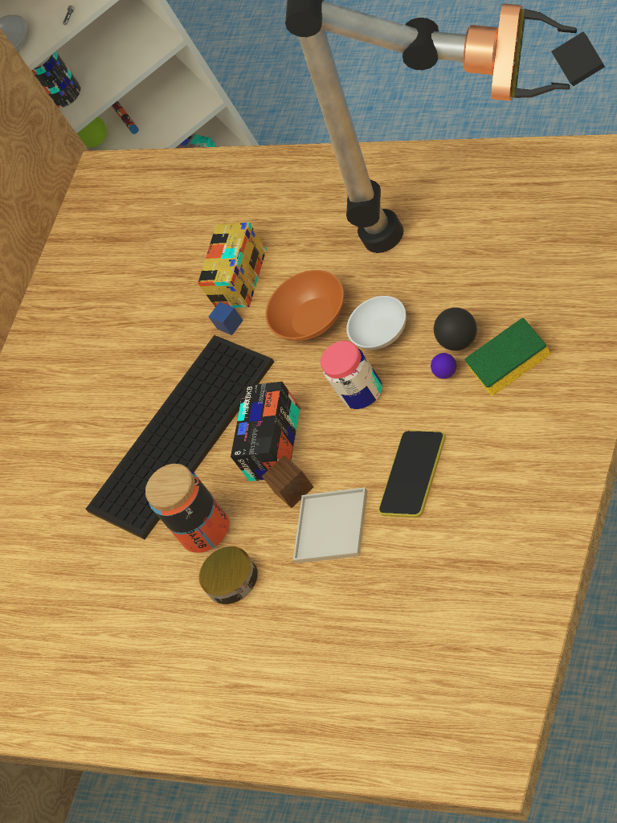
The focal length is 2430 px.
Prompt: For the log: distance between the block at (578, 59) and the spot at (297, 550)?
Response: The block at (578, 59) and the spot at (297, 550) are 0.84 m apart.

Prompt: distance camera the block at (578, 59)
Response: The z-distance from the camera to the block at (578, 59) is 3.55 m.

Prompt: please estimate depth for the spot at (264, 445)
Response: From where the picture was taken, the spot at (264, 445) is about 3.69 m away.

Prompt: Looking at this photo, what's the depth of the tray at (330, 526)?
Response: The depth at the tray at (330, 526) is 3.65 m.

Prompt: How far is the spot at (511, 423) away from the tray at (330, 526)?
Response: The distance from the spot at (511, 423) to the tray at (330, 526) is 0.31 m.

